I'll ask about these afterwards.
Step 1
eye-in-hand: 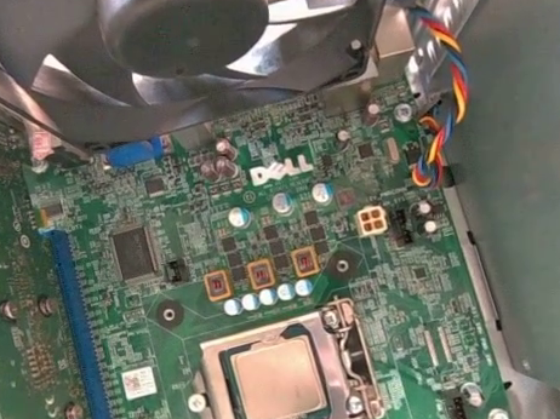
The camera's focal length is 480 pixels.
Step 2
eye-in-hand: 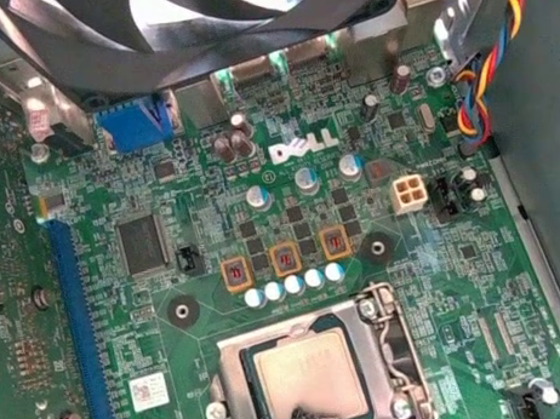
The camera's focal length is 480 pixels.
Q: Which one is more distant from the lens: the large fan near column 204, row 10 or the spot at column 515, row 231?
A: I think the spot at column 515, row 231.
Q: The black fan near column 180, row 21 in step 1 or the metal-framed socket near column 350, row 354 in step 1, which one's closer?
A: The black fan sits closer.
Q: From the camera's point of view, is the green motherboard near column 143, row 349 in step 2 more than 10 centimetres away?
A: Yes
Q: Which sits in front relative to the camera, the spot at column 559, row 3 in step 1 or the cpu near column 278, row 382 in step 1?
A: Going with the spot at column 559, row 3 in step 1.
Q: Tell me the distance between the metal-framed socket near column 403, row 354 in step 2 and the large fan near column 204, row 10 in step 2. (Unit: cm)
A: roughly 12.7 centimetres
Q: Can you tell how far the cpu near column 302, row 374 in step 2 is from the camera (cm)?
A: Roughly 16.1 centimetres.
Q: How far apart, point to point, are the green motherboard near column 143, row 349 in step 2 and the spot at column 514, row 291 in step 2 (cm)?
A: Roughly 13.6 centimetres.
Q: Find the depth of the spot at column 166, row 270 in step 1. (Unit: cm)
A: 20.1 centimetres or so.
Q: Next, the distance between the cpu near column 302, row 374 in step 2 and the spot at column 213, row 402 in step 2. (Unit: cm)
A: About 3.3 centimetres.
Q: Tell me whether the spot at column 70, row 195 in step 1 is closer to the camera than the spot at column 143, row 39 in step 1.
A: No
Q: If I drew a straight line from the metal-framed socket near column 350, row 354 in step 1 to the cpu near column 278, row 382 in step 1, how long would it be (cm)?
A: Approximately 3.2 centimetres.
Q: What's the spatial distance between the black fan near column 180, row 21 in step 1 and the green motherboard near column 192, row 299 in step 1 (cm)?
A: About 12.6 centimetres apart.
